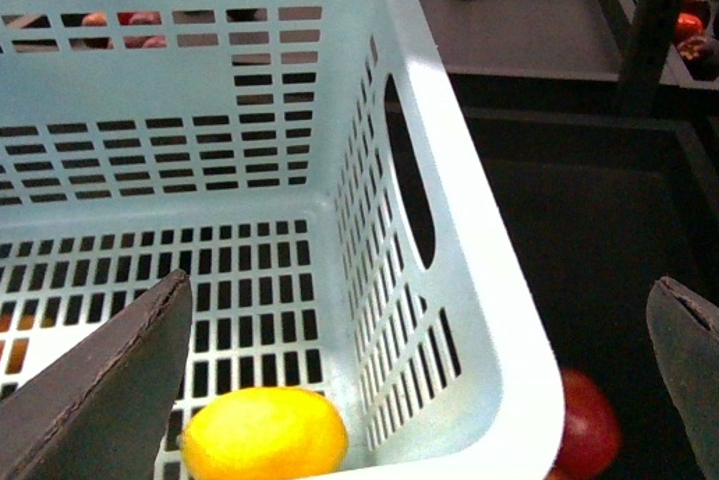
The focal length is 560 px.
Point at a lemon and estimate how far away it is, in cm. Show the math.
Pixel: (264, 437)
Endpoints: (180, 447), (342, 423)
Size in pixels = sqrt((342 - 180)**2 + (447 - 423)**2) = 164 px
Real size ~ 7.9 cm
Depth = focal length * real size / size in pixels = 560 * 7.9 / 164 = 27.0 cm
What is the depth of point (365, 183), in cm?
30.3
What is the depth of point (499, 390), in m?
0.150
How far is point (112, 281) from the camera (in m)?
0.367
